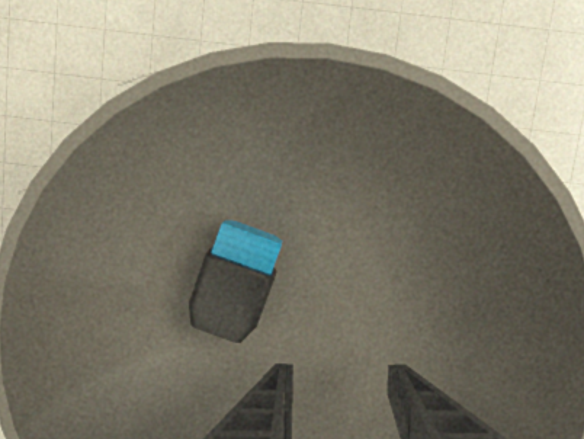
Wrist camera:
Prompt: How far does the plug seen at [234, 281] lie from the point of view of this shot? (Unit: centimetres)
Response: about 14.7 cm

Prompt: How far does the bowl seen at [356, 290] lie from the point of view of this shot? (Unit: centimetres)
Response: about 16.0 cm

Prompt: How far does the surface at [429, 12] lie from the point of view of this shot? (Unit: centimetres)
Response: about 14.9 cm

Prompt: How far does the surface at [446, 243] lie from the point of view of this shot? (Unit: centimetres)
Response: about 15.0 cm

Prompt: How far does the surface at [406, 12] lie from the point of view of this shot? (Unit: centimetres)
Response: about 15.0 cm

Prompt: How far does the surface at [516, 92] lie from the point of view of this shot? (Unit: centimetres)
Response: about 15.2 cm

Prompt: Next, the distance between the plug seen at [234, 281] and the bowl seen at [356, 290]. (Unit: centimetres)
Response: about 3.6 cm

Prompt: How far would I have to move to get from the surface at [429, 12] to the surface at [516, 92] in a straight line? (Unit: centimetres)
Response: about 3.3 cm

